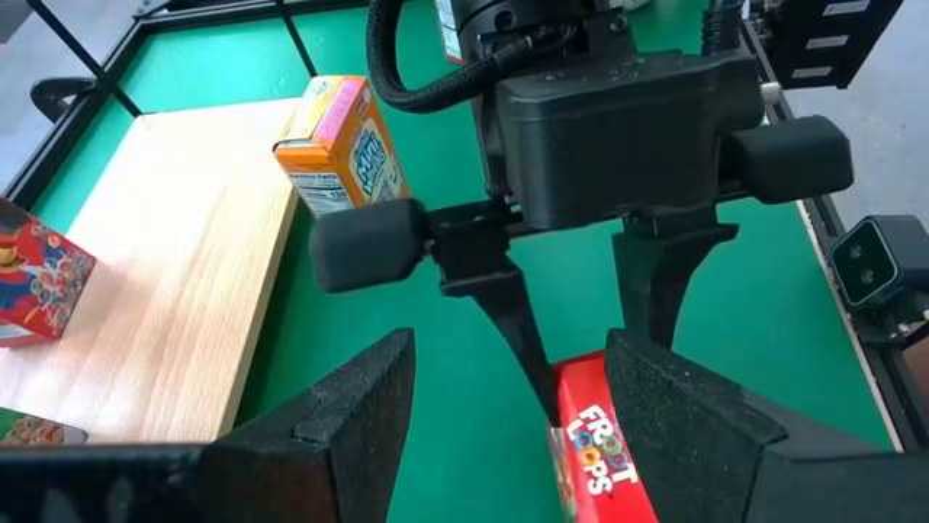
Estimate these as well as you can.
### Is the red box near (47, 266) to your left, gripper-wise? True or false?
True

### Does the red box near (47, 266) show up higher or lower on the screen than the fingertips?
Higher

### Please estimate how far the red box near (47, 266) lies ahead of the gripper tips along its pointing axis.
Approximately 0.211 metres

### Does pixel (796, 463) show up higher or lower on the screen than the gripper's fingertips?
Lower

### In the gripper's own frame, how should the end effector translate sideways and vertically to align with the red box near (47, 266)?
0.309 metres left / 0.057 metres down

